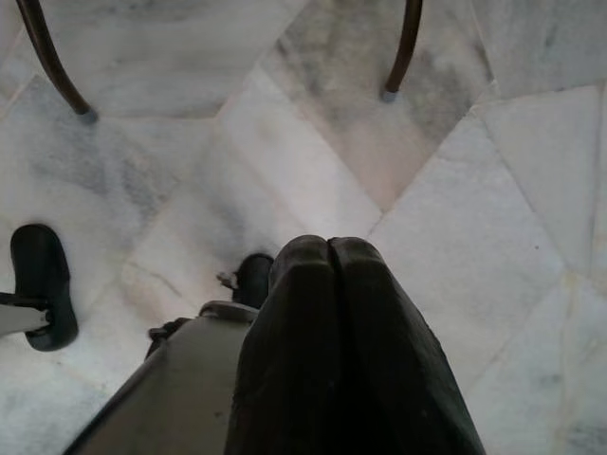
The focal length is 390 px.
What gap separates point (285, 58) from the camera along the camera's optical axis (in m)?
0.600

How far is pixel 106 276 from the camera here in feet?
1.974

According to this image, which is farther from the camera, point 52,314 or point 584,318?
point 584,318

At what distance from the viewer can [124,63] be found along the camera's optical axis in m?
0.579

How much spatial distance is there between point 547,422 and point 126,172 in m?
0.852

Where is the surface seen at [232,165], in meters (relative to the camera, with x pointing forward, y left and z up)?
(0.605, 0.110, 0.093)

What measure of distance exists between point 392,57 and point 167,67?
0.355 m

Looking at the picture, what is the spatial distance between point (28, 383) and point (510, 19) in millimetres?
974

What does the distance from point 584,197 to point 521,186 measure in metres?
0.122

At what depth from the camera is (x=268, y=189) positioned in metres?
0.614

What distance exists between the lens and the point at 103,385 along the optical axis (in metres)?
0.612

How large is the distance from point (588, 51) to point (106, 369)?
95.7 centimetres

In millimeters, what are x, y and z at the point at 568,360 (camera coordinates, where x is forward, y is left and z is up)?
(688, -484, -248)

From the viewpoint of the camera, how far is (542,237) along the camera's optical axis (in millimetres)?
663

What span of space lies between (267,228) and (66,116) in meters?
0.352

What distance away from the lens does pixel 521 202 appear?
653 millimetres

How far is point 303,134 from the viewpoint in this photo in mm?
612

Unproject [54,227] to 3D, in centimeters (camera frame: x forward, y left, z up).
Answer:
(59.0, 38.3, -0.6)

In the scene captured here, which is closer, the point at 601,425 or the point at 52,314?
the point at 52,314

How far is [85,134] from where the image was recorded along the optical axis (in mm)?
584
